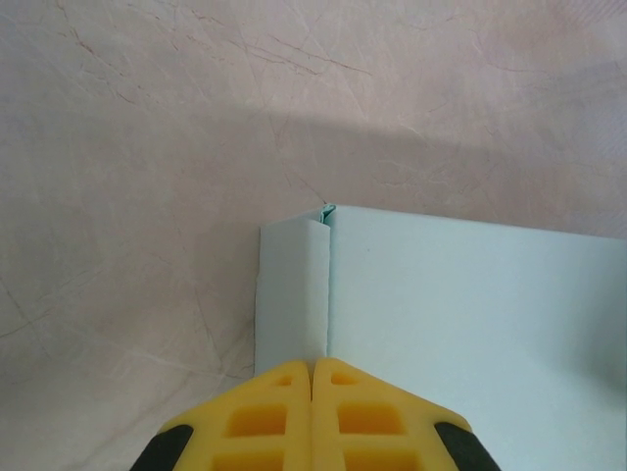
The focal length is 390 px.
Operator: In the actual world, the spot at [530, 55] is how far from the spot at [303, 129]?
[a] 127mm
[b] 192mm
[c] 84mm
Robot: b
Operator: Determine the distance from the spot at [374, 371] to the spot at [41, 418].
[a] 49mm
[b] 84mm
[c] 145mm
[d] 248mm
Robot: b
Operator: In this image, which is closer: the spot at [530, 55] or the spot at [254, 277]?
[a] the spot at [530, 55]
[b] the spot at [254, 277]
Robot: b
